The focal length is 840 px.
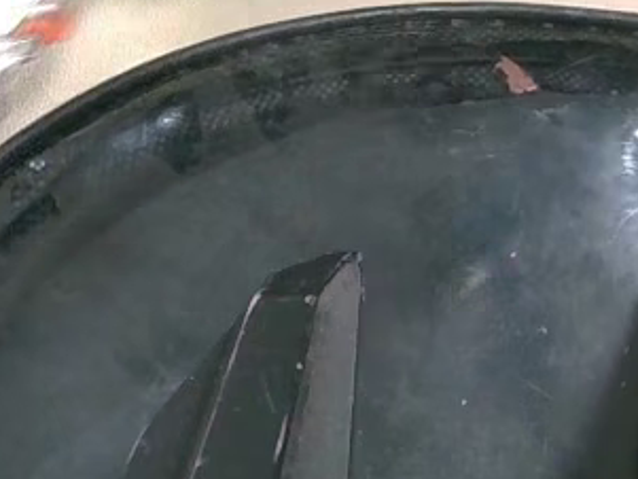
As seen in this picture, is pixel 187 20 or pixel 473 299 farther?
pixel 187 20

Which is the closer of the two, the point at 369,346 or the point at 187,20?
the point at 369,346

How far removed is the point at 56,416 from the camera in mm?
105

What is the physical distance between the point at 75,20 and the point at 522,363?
101 millimetres

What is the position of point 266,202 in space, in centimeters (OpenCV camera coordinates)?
(-0.7, -0.5, 12.3)

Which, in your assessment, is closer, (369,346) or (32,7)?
(369,346)

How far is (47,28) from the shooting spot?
0.502 ft

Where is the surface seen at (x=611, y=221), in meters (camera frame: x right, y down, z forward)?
(0.041, -0.002, 0.114)

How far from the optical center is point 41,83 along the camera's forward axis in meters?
0.144

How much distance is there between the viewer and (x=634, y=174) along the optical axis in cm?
11.8

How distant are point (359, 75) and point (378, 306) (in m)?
0.040

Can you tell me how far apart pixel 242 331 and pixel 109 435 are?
0.032 metres

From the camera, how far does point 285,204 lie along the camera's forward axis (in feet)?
0.401

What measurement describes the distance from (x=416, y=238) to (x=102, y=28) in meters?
0.072

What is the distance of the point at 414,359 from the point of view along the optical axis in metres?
0.106

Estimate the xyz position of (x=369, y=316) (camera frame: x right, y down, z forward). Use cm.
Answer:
(0.7, 1.0, 11.0)

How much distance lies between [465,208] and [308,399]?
0.054 m

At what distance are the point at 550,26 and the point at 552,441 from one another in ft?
0.221

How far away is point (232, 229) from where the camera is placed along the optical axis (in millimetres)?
120

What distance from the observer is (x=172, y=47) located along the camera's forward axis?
0.484 feet

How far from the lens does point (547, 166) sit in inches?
4.75
